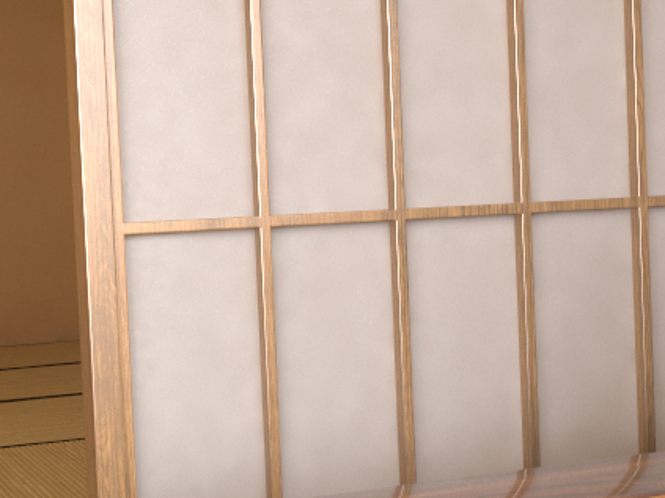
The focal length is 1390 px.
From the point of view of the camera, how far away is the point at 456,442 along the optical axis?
2.57 meters

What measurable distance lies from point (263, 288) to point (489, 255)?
62.0 inches

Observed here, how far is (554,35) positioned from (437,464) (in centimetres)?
100

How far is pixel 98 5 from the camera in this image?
1163mm

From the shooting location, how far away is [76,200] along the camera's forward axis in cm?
119

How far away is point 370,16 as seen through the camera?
2.52 m

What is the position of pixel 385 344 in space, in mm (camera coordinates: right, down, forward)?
(95, 172, 2498)

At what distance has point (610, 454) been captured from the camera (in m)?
2.68

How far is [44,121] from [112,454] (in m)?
6.08

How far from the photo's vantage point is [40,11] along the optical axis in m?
7.04

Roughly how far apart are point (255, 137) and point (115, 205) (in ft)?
0.46

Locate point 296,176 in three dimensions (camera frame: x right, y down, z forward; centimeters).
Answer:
(-6, -13, 242)

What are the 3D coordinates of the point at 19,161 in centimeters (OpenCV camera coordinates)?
(-159, -45, 702)

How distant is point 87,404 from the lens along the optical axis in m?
1.19

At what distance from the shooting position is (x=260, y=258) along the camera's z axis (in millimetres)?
1235

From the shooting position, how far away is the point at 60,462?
385cm
